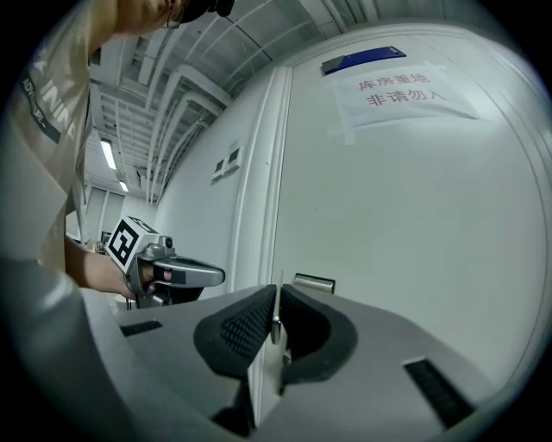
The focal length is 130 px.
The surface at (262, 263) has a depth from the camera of 273 mm.
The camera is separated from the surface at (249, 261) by 285 mm.
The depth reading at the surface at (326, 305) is 68 mm.
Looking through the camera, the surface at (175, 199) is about 1133 mm away.
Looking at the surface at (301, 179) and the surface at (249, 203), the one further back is the surface at (249, 203).
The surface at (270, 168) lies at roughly 315 mm from the camera.
